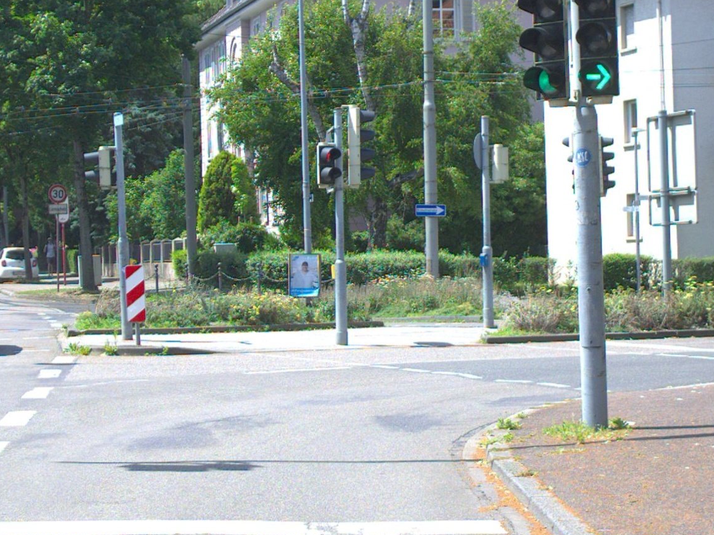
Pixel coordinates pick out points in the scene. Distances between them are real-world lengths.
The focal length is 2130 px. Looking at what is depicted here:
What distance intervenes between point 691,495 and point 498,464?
2692mm

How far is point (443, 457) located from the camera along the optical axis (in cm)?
1442

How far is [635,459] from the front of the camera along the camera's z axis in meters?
13.3

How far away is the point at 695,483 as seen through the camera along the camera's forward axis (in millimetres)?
12003

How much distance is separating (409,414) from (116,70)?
159 feet

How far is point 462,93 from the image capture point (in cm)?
5981

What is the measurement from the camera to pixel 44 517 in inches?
448

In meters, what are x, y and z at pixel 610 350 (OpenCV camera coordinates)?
(3.27, 1.07, 27.47)

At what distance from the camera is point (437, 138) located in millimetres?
60608

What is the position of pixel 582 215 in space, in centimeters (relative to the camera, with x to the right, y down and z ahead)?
(752, -173, 7132)

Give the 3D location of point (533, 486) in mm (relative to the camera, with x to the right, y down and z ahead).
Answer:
(1026, 1269, 12385)

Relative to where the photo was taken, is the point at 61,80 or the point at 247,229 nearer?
the point at 61,80

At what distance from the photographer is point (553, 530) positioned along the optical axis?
1091 centimetres

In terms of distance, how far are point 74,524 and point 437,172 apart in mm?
50433

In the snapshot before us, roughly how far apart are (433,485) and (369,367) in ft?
37.7

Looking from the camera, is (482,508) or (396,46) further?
(396,46)

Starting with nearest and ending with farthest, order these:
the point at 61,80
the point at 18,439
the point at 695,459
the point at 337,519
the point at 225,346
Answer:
the point at 337,519 → the point at 695,459 → the point at 18,439 → the point at 225,346 → the point at 61,80

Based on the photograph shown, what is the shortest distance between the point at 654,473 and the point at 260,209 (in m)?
66.3

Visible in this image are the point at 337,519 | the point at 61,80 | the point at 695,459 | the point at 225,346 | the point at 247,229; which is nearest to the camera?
the point at 337,519

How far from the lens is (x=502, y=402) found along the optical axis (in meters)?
19.2

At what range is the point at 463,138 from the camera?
58.9 m

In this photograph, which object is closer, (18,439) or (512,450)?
(512,450)

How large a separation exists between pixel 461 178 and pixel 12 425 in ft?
139
